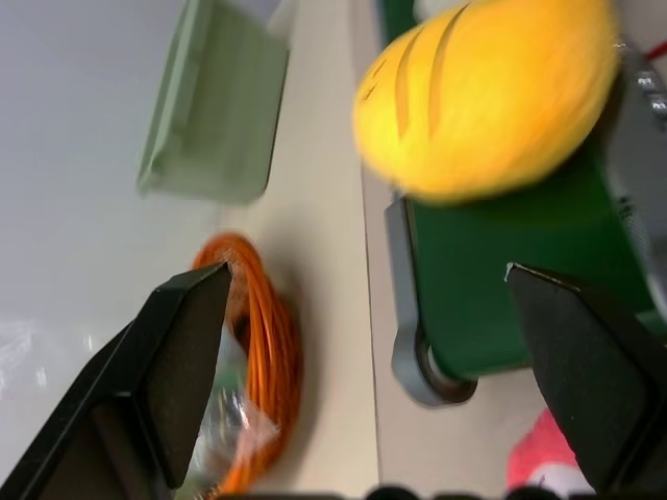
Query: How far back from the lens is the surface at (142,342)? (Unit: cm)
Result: 6.5 centimetres.
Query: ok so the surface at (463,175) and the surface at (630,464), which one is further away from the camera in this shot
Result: The surface at (463,175).
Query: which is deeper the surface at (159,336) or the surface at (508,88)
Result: The surface at (508,88).
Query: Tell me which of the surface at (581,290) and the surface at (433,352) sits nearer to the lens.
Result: The surface at (581,290).
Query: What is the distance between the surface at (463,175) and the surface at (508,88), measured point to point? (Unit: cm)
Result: 3.0 centimetres.
